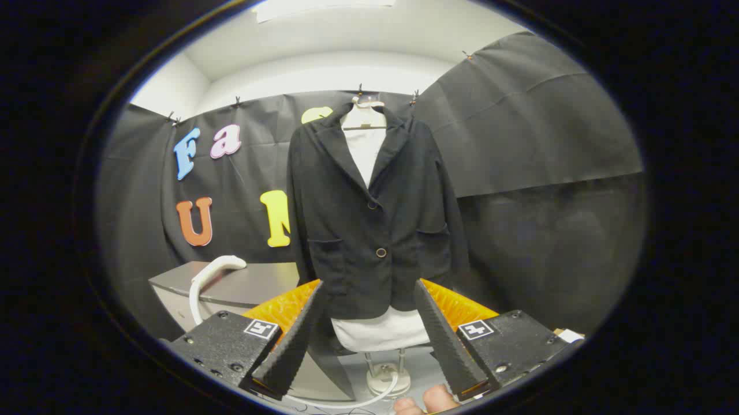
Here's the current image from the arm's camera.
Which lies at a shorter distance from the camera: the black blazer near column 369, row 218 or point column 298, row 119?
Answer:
The black blazer near column 369, row 218, it seems.
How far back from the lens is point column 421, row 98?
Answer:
The camera is 89.0 cm from point column 421, row 98.
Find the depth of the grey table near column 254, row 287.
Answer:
Looks like 36.3 cm.
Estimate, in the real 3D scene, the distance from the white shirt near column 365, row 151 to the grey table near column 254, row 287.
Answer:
50.1 cm
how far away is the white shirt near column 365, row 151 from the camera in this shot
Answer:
That's 44.9 cm.
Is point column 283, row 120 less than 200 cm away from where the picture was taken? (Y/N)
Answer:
Y
